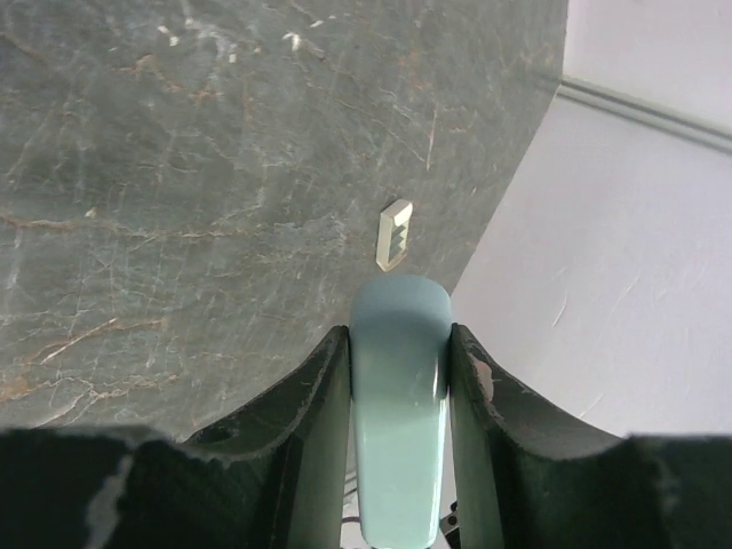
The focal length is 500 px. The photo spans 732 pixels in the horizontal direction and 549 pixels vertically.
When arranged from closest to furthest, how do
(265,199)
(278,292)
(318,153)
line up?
(265,199)
(318,153)
(278,292)

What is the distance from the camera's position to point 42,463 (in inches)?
1.34

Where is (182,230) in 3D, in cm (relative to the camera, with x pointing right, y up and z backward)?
(-8.8, 2.1, -24.6)

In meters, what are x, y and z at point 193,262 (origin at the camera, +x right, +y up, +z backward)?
(-0.088, 0.006, -0.262)

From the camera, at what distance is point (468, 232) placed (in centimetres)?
71.1

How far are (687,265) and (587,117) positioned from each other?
0.977ft

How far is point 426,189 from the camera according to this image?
19.39 inches

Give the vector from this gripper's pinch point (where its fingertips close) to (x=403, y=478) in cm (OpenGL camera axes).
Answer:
(0.1, -4.4, -0.4)

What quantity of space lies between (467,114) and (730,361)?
548 mm

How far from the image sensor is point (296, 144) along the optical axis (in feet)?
0.95

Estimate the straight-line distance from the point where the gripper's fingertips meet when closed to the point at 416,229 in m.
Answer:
0.38

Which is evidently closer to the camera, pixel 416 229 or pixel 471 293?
pixel 416 229

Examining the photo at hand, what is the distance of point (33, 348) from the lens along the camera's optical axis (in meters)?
0.21

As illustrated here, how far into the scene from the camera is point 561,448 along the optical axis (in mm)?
63

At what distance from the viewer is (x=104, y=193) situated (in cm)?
20.2

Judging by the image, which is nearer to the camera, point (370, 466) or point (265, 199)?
point (370, 466)

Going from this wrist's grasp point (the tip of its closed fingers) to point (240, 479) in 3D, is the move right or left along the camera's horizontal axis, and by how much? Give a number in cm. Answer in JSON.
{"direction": "left", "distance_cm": 2.2}

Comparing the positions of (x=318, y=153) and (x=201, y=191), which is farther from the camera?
(x=318, y=153)

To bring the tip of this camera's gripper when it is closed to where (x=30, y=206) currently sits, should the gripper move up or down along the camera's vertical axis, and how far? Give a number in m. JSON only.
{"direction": "up", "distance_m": 0.043}

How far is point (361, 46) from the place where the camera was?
0.983ft

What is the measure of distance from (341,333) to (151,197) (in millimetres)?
132

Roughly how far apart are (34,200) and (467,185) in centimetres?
49.3

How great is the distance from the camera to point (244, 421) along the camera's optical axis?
0.08m

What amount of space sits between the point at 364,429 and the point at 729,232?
0.80m

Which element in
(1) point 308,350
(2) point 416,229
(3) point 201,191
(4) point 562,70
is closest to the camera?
(3) point 201,191

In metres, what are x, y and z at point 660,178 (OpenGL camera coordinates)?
(0.476, 0.154, -0.759)

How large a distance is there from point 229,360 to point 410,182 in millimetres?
226
